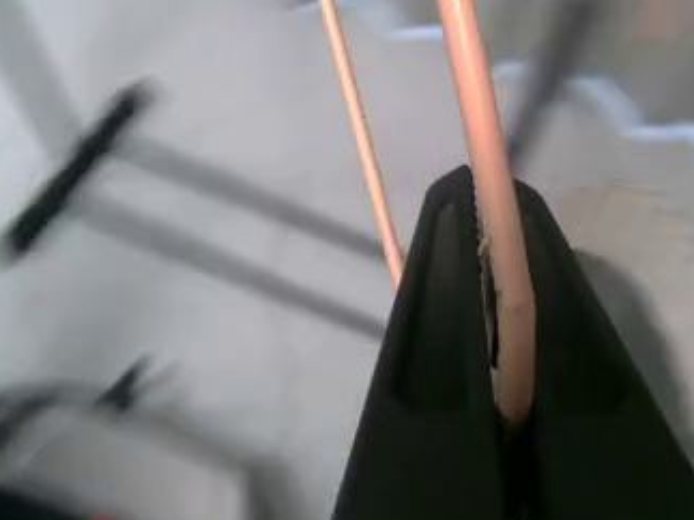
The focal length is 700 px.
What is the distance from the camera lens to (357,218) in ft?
4.282

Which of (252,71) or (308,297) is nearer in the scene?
(308,297)

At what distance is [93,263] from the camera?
1250 mm

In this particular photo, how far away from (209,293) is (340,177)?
330 mm

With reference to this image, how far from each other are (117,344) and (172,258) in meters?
0.171

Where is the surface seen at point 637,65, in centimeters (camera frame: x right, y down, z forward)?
(57.7, -38.7, 131.0)

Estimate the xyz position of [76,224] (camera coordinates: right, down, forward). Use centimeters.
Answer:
(-47.5, -6.5, 127.9)

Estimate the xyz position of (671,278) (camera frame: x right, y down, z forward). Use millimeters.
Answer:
(412, 24, 848)

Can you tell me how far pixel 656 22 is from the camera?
3.957ft

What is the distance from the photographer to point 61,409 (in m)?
0.909

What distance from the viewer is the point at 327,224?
129.6cm

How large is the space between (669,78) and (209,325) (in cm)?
97.1

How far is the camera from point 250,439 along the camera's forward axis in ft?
3.713

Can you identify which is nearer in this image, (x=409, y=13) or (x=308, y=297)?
(x=308, y=297)

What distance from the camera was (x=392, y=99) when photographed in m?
1.430

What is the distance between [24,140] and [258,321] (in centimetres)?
57.6

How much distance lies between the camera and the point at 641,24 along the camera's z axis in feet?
4.024

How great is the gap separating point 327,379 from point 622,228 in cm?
54.0

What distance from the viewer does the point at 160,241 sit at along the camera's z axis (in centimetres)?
127.0

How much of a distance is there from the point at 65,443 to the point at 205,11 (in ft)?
3.206

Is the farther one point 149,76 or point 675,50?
point 149,76
